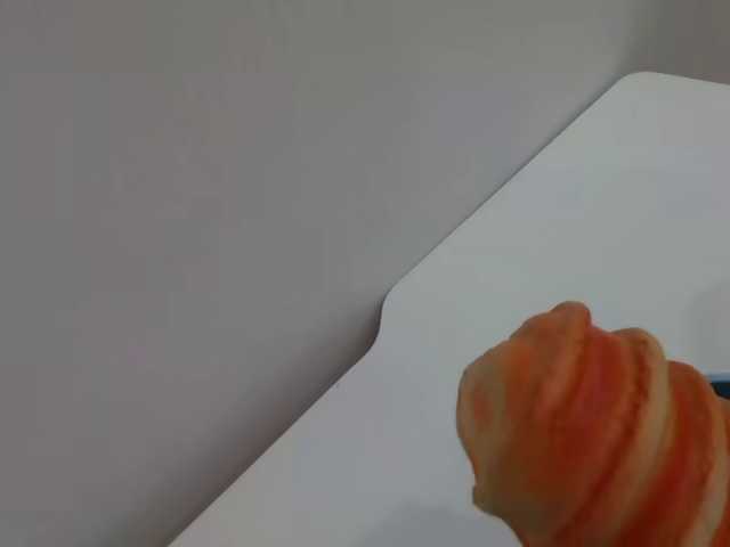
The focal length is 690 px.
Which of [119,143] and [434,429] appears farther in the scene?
[434,429]

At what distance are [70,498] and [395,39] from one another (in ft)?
0.92

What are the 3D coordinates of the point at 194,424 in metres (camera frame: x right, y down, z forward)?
(-0.084, 0.077, 0.362)

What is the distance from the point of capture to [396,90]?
397 mm

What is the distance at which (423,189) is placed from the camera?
0.46 meters

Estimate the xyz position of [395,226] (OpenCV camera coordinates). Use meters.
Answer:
(0.024, -0.032, 0.444)

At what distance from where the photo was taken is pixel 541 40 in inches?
20.13

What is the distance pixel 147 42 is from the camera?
10.50 inches

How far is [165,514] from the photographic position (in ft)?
1.21

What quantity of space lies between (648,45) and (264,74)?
49.8 cm

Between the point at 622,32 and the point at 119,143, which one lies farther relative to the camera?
the point at 622,32

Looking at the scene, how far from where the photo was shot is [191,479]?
375 mm

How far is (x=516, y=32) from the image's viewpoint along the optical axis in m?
0.48

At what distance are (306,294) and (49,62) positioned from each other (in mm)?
192

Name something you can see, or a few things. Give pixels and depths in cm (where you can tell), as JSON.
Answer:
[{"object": "pale wall", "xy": [228, 228], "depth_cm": 33.2}, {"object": "bread", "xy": [599, 427]}]

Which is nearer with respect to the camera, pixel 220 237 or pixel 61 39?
pixel 61 39

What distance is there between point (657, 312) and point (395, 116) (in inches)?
7.80

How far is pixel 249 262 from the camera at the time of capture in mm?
351
